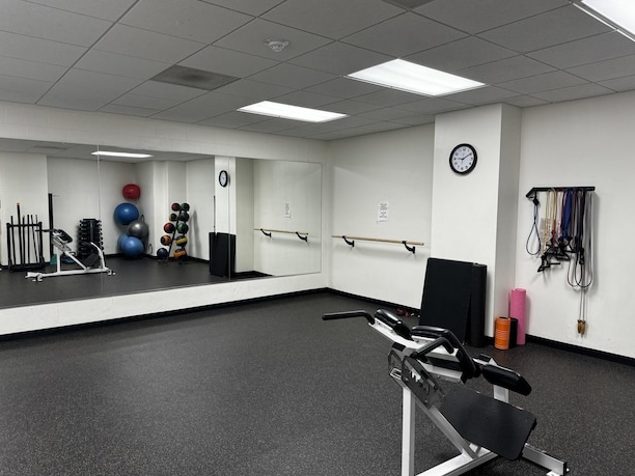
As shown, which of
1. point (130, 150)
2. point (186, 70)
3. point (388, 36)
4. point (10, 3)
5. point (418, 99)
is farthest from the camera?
point (130, 150)

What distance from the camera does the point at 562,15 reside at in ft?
7.98

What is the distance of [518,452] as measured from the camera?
2.07 metres

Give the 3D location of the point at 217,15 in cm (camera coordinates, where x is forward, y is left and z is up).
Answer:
(243, 56, 125)

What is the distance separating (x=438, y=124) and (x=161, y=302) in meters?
4.06

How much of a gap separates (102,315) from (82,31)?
3.45 meters

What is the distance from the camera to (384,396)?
3.33m

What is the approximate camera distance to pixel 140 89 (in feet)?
13.1

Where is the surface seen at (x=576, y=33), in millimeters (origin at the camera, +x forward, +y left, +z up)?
(2687, -1584, 1251)

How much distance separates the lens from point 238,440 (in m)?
2.69

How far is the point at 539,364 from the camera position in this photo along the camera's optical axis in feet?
13.4

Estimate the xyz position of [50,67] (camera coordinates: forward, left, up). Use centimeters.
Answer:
(336, 207, 132)

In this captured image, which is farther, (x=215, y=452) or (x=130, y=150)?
(x=130, y=150)

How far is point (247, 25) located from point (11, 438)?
2.90 m

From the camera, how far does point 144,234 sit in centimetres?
604

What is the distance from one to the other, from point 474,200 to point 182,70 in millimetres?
3213

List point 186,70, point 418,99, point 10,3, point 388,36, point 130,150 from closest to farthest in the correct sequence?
1. point 10,3
2. point 388,36
3. point 186,70
4. point 418,99
5. point 130,150

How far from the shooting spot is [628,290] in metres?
4.05

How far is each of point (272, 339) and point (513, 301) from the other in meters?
2.62

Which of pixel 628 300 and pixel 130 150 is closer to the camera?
pixel 628 300

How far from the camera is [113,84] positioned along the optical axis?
382 cm

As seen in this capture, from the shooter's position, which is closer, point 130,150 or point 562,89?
point 562,89

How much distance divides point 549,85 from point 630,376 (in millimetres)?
2634
